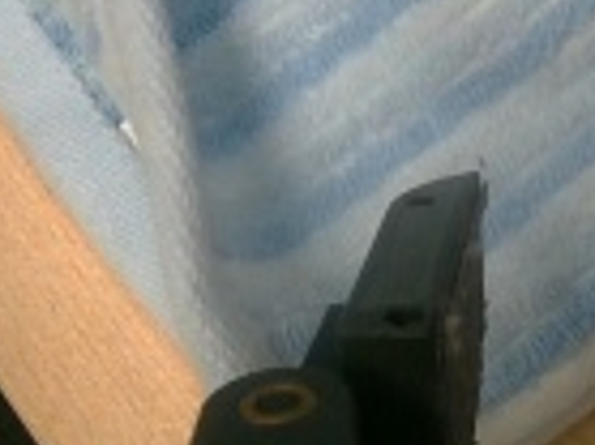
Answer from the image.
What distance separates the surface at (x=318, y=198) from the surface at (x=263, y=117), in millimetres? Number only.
17
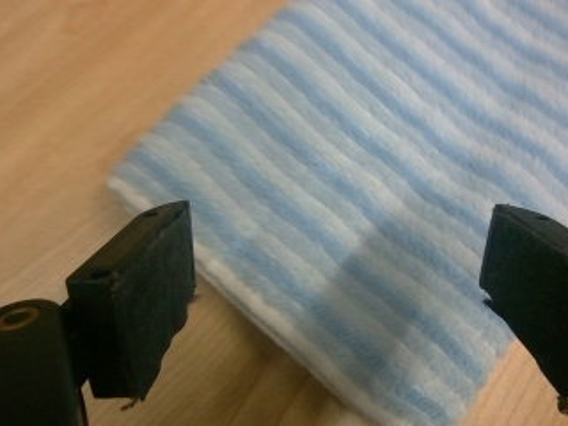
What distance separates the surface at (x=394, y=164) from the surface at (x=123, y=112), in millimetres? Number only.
108
